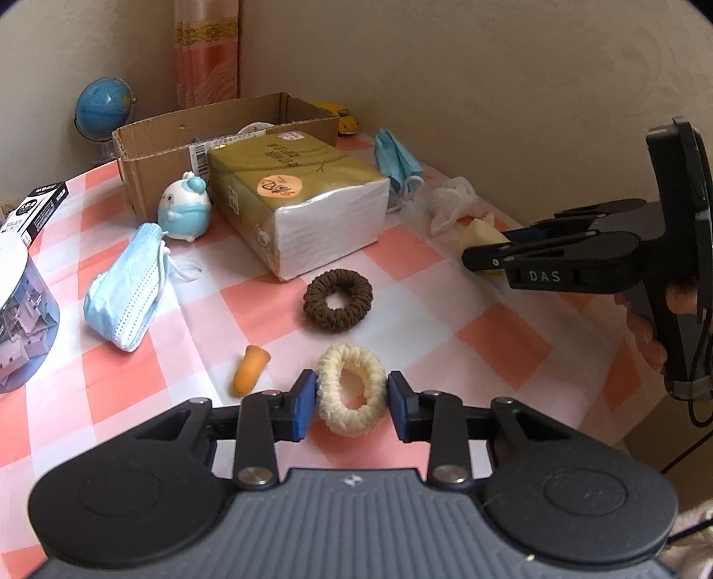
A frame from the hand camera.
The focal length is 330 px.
Verify: width of the brown scrunchie at (338, 320) > 23 millimeters? True or false? true
Need the farther of the brown scrunchie at (338, 320) and the globe from the camera. the globe
Which has the lower depth value, the olive-yellow tissue pack or the cream scrunchie at (345, 421)? the cream scrunchie
